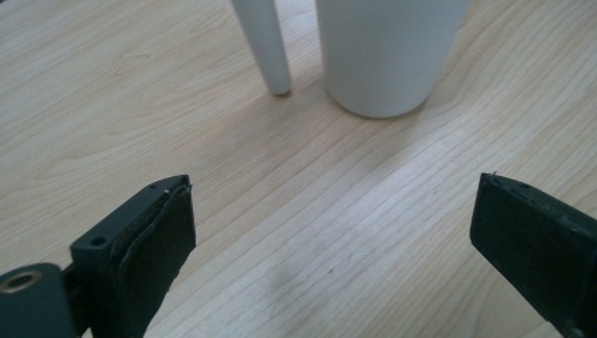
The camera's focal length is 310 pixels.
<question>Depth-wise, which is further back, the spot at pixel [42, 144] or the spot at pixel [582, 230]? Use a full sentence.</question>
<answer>From the camera's viewpoint, the farther of the spot at pixel [42, 144] and the spot at pixel [582, 230] is the spot at pixel [42, 144].</answer>
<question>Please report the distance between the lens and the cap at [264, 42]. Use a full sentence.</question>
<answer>The cap at [264, 42] lies at roughly 164mm from the camera.</answer>
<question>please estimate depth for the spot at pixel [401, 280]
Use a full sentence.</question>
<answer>The spot at pixel [401, 280] appears at a camera distance of 148mm.</answer>
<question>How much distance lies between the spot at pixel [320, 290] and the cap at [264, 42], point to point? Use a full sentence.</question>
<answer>The distance separating the spot at pixel [320, 290] and the cap at [264, 42] is roughly 132mm.</answer>
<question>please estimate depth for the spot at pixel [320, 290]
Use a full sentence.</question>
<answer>The scene depth at the spot at pixel [320, 290] is 151mm.</answer>
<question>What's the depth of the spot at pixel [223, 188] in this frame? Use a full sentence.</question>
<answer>Relative to the camera, the spot at pixel [223, 188] sits at a depth of 183mm.</answer>
